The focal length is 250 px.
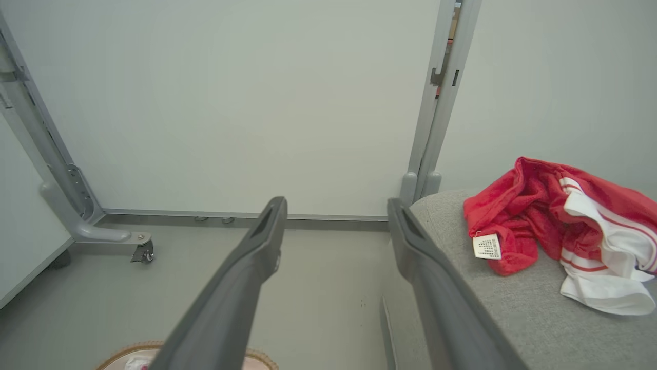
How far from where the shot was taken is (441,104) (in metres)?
0.620

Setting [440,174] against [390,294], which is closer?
[390,294]

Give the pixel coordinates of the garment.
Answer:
(554, 221)

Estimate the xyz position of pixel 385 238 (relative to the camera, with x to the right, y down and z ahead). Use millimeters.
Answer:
(185, 115, 836)

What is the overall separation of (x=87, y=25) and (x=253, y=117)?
1.343 ft

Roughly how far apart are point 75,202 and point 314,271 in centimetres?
76.0

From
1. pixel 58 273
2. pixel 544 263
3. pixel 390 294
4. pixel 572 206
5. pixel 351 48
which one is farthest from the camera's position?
pixel 58 273

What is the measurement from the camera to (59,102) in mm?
620

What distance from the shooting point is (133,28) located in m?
0.532

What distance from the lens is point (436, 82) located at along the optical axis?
0.596 metres

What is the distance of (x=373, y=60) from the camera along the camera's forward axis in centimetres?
56.9

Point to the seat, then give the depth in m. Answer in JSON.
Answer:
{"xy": [513, 309], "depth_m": 0.253}

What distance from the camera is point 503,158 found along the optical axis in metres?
0.696

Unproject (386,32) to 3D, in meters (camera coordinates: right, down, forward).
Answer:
(0.123, -0.371, 0.539)

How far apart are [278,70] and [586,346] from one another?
2.204 ft

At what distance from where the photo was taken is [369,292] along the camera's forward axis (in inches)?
26.48

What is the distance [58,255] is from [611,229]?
44.23 inches

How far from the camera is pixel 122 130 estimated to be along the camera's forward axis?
0.661 m

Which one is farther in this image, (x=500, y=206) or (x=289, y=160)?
(x=289, y=160)
